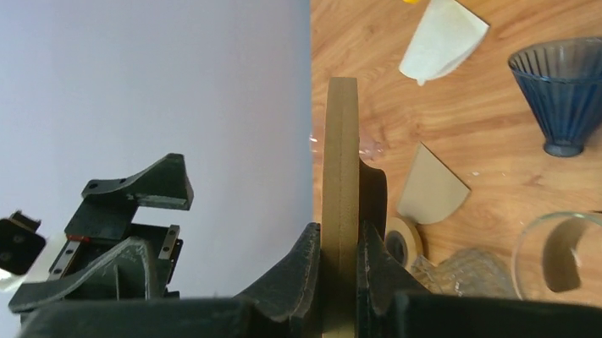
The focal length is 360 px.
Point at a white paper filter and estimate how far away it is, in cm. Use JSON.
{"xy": [446, 34], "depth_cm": 44.7}
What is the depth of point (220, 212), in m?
0.840
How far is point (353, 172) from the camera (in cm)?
11.7
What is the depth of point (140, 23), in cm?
76.7
